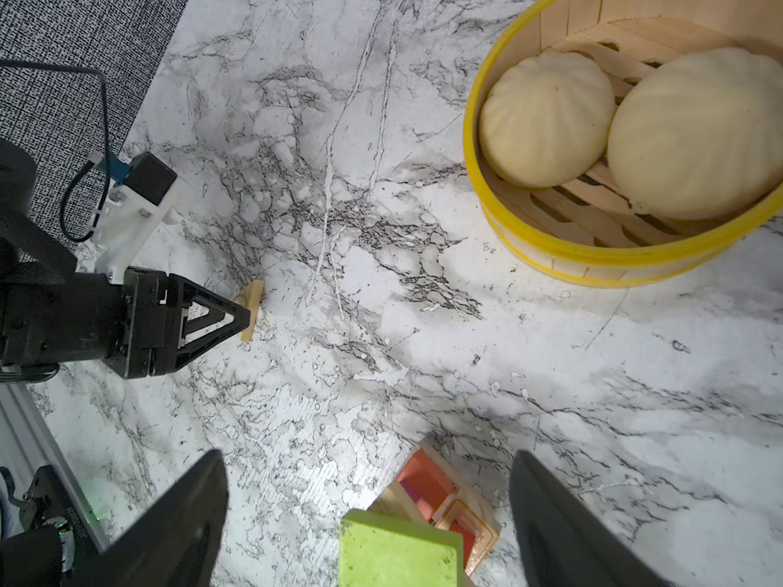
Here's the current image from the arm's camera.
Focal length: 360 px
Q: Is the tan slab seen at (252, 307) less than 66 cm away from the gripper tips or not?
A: yes
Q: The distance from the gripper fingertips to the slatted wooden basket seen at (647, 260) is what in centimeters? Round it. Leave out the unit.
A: 16
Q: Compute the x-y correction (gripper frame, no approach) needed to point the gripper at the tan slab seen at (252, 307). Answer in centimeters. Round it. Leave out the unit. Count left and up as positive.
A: 11, -10
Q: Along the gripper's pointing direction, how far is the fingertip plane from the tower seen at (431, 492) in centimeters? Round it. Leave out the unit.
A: 8
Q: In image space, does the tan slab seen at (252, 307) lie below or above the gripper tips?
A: above
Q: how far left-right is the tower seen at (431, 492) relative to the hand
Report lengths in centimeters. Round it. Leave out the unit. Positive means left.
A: -4
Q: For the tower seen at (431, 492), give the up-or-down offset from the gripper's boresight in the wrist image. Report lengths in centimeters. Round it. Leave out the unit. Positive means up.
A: -13
